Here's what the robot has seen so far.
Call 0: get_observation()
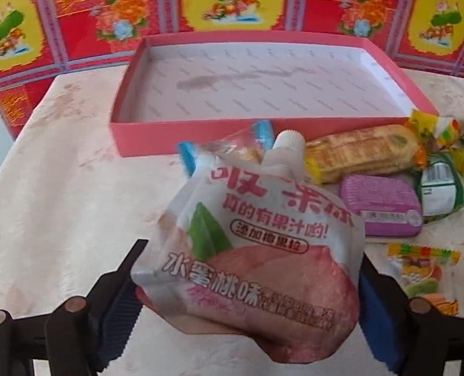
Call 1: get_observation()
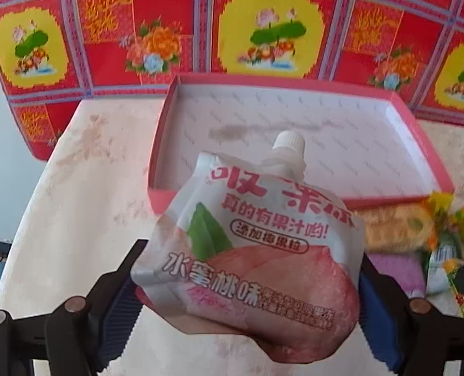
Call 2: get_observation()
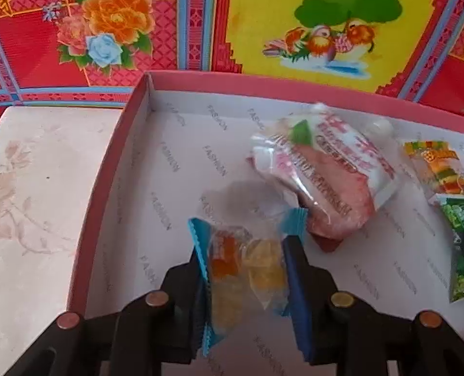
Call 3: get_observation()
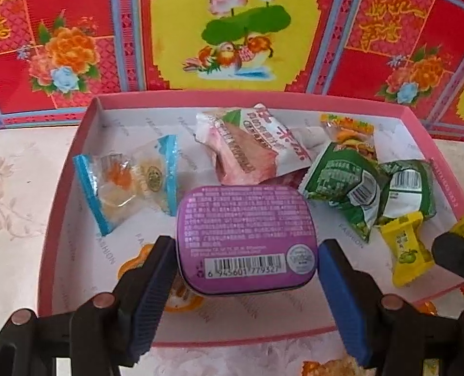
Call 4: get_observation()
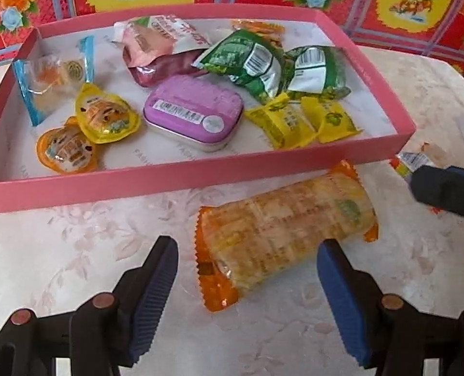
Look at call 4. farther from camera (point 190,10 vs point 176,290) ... point 190,10
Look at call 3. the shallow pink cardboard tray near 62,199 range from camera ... 6.1in
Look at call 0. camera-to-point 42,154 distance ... 8.5in
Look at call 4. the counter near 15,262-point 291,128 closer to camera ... the counter near 15,262
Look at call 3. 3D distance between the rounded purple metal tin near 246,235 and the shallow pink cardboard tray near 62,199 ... 4.5in
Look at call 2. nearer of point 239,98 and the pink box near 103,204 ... the pink box near 103,204
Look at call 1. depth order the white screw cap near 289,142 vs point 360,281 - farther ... the white screw cap near 289,142
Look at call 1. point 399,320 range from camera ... 2.6in
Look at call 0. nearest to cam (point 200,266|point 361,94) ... point 200,266
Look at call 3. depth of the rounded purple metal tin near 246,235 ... 4.6in
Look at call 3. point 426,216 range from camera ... 7.1in
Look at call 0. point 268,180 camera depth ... 4.0in
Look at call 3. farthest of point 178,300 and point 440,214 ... point 440,214
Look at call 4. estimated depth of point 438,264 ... 6.0in
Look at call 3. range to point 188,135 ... 8.9in
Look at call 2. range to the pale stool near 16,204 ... 5.5in
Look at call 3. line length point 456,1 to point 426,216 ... 6.9in
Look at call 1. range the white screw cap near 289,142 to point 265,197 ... 1.9in
